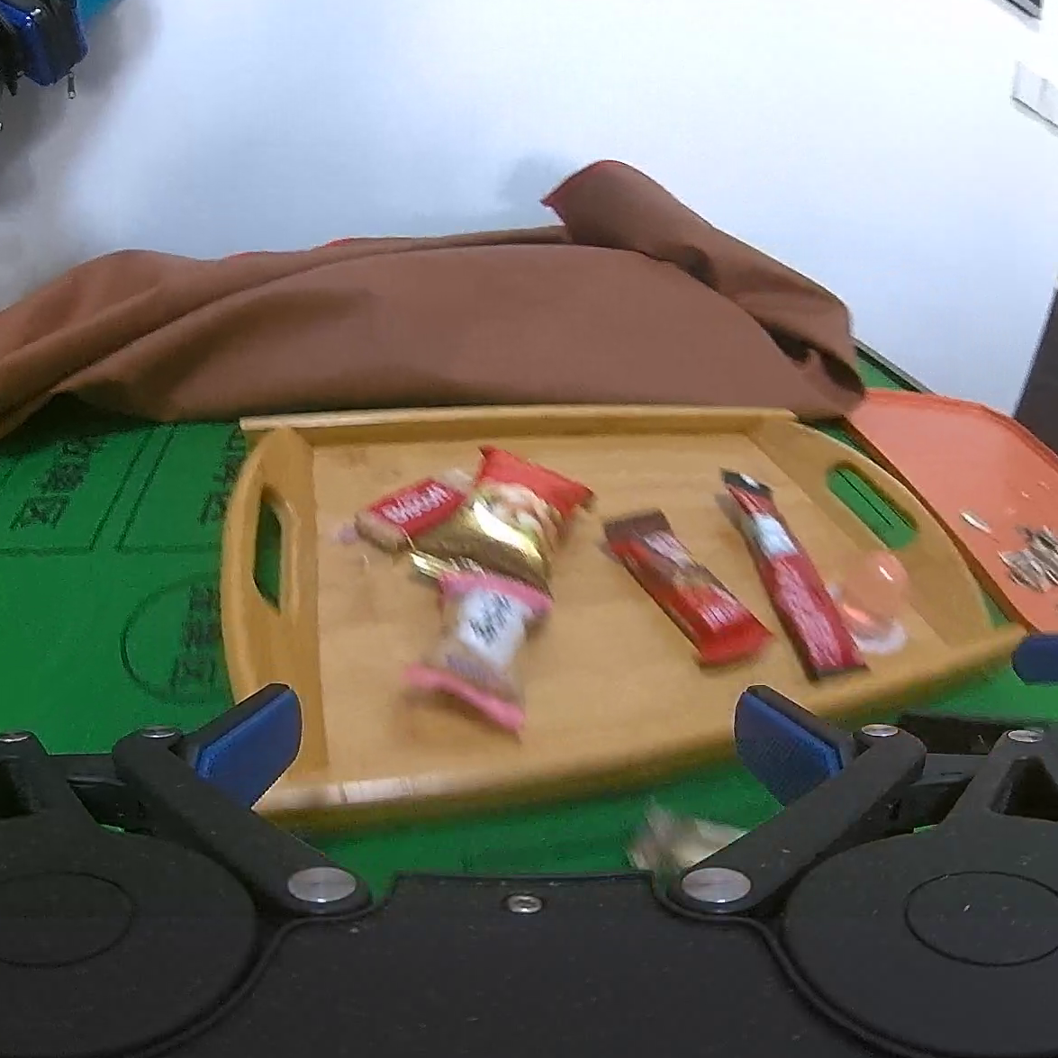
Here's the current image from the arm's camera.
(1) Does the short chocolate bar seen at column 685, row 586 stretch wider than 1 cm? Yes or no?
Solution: Yes
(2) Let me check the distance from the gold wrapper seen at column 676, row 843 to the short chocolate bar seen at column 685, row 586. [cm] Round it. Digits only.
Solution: 12
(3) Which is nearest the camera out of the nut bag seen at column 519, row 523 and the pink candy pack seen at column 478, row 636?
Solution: pink candy pack
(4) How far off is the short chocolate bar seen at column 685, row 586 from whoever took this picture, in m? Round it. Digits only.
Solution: 0.29
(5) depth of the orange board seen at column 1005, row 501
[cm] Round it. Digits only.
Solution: 45
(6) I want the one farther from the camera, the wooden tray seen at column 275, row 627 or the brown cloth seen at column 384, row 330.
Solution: brown cloth
